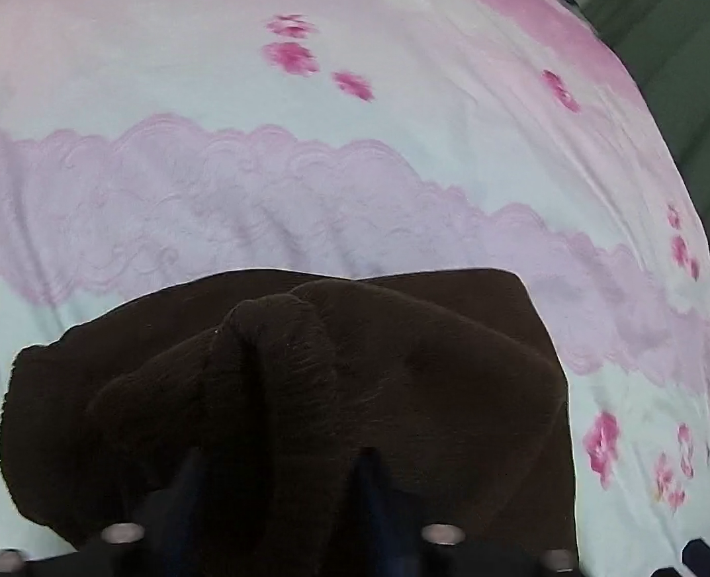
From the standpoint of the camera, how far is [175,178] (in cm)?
22.4

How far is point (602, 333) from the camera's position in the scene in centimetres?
34.8

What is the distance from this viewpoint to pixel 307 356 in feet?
0.32

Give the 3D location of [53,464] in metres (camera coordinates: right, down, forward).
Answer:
(-0.103, 0.058, 0.102)

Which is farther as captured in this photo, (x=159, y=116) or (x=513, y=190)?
(x=513, y=190)

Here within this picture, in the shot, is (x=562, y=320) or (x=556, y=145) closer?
(x=562, y=320)

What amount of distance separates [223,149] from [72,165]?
3.88 inches

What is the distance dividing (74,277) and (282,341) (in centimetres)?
16.6

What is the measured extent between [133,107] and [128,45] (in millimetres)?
74

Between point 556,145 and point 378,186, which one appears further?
point 556,145

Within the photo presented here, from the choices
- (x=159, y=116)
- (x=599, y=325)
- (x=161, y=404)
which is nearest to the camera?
(x=161, y=404)

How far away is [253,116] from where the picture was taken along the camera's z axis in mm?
249

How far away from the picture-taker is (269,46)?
0.28 m

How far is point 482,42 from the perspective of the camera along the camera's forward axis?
420 millimetres

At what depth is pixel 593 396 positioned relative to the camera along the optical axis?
0.33 meters

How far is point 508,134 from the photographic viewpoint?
358 millimetres

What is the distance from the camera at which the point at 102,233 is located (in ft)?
0.66

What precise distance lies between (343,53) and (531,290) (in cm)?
24.7

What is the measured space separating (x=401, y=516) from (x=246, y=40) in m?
0.33

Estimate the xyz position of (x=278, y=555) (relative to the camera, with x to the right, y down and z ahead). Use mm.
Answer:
(-17, 67, 86)

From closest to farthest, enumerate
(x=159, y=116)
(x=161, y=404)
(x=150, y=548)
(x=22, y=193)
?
(x=150, y=548), (x=161, y=404), (x=22, y=193), (x=159, y=116)

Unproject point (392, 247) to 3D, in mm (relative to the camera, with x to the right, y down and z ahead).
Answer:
(24, -27, 263)

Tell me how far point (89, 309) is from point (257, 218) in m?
0.11
